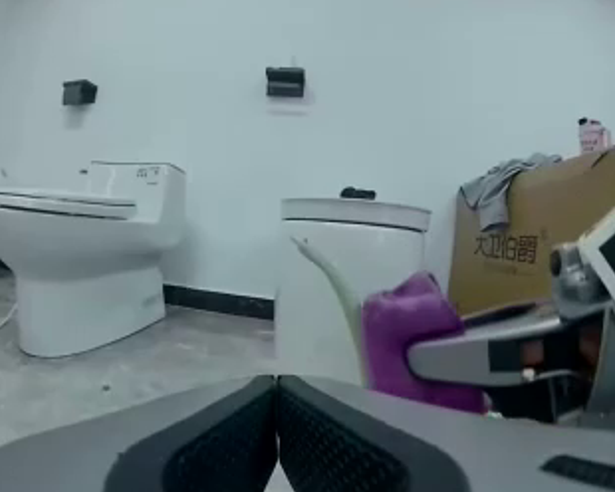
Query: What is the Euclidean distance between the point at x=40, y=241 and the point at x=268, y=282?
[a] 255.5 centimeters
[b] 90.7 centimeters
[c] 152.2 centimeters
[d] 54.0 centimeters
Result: [b] 90.7 centimeters
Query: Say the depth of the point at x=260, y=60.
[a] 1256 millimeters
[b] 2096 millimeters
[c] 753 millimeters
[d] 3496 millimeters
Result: [a] 1256 millimeters
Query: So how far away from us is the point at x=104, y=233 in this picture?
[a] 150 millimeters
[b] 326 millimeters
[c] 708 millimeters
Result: [c] 708 millimeters
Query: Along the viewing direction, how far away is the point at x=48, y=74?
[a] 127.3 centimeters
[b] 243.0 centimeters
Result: [a] 127.3 centimeters
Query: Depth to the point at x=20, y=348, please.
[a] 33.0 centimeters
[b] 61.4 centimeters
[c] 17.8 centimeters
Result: [b] 61.4 centimeters
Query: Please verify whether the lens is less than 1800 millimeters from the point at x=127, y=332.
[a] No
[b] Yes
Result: [b] Yes
